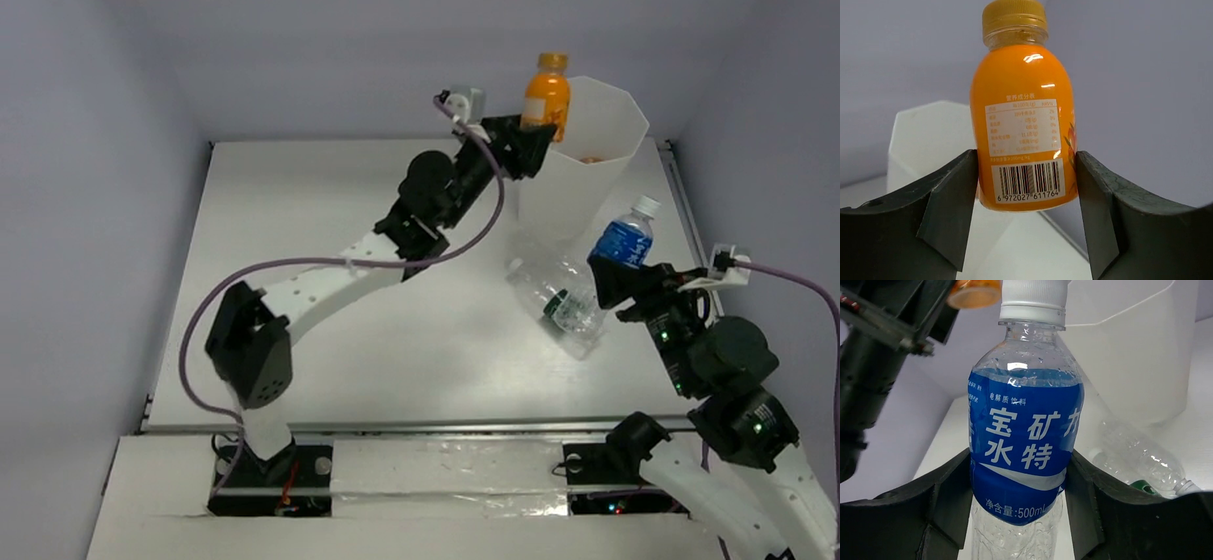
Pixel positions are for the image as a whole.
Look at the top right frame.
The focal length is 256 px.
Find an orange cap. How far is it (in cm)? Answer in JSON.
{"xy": [1014, 14], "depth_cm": 13.9}
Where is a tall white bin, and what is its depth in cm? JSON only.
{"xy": [924, 137], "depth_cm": 40.6}
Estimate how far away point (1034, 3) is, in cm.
14.4
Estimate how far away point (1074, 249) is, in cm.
9.1
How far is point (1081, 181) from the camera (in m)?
0.094
